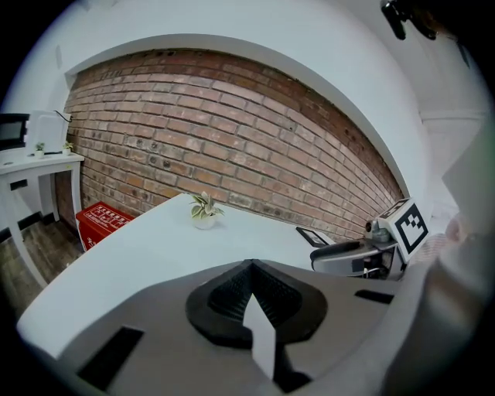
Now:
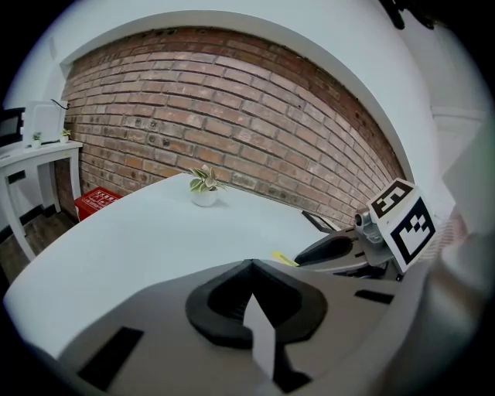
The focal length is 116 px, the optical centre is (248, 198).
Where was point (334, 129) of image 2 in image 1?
[324, 147]
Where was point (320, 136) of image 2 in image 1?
[311, 155]
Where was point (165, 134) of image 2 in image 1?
[166, 156]
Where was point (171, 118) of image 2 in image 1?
[171, 141]
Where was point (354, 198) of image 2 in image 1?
[347, 210]
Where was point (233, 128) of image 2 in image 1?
[230, 152]
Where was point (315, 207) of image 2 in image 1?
[309, 222]
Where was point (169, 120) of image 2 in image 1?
[169, 142]
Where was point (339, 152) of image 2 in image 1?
[330, 169]
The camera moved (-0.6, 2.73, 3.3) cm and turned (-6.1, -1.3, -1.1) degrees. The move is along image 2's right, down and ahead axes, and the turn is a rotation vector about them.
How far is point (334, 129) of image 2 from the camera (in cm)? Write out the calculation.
Same point in image 1: (324, 147)
Lens distortion: too large to triangulate
Estimated depth ≈ 44.2 cm
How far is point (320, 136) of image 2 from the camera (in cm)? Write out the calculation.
Same point in image 1: (311, 155)
Lens distortion: too large to triangulate
Estimated depth ≈ 45.1 cm
